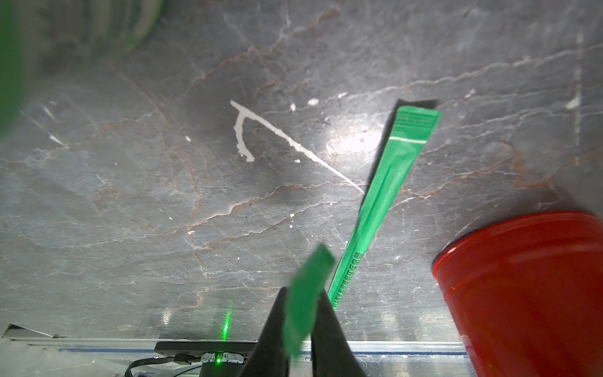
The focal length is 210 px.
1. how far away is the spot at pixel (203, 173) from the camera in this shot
Around 0.09 m.
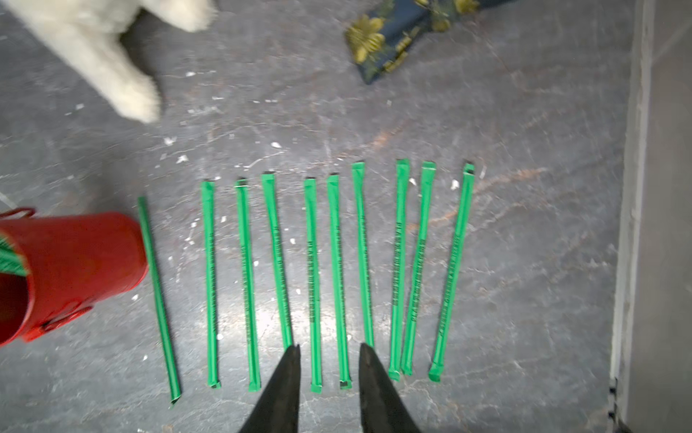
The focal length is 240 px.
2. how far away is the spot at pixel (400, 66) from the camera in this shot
Around 0.27 m.
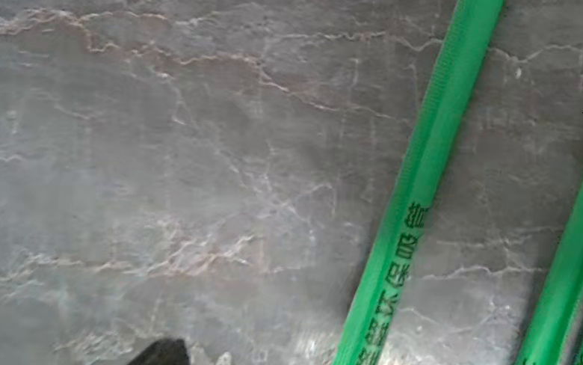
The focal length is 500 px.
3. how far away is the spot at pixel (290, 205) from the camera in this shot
Around 0.15 m.
